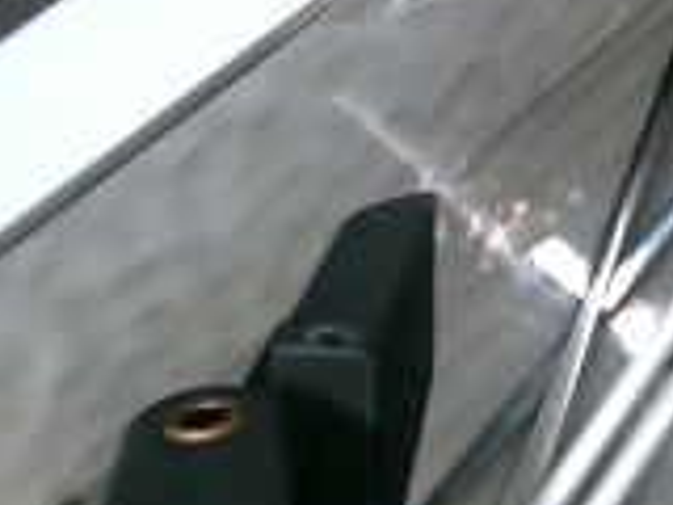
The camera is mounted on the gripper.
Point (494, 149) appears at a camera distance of 229 millimetres.
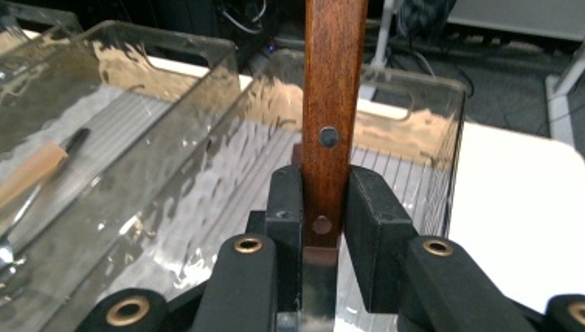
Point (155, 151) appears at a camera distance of 235 millimetres.
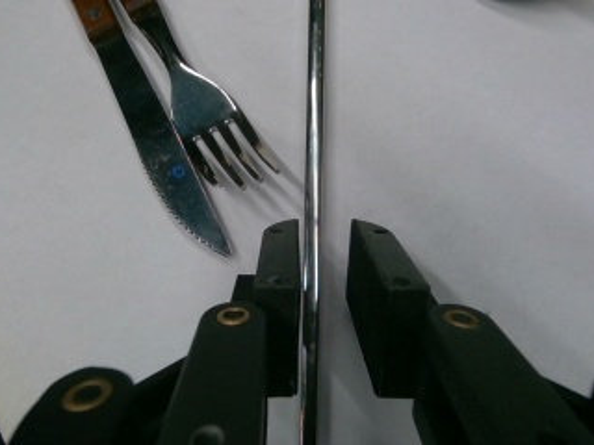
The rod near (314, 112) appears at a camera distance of 140 millimetres.
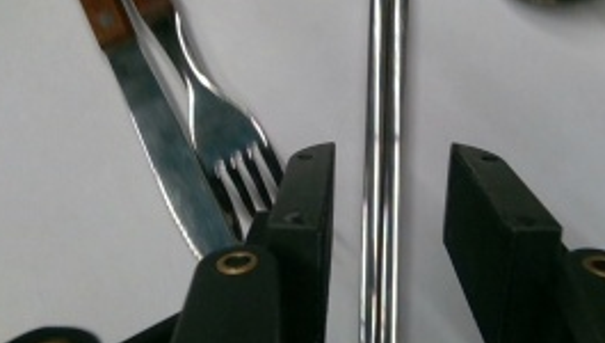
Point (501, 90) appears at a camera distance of 163 millimetres.
